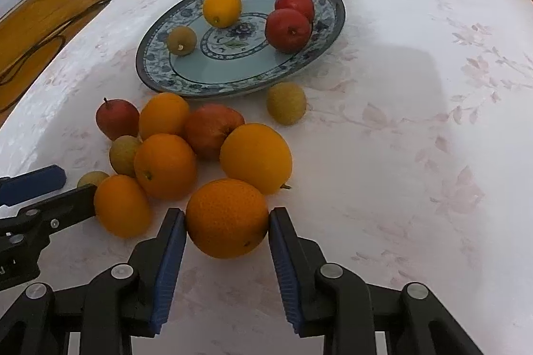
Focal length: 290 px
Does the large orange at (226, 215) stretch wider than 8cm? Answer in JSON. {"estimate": false}
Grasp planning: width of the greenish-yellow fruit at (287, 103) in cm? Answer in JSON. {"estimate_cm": 2.3}
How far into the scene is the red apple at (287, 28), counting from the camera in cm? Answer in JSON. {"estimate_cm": 18.2}
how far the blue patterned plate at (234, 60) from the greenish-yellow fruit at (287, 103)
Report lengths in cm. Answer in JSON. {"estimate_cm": 7.4}
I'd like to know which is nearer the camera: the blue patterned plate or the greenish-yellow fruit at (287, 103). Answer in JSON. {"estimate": "greenish-yellow fruit"}
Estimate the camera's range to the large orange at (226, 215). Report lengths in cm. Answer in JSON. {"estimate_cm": 10.9}
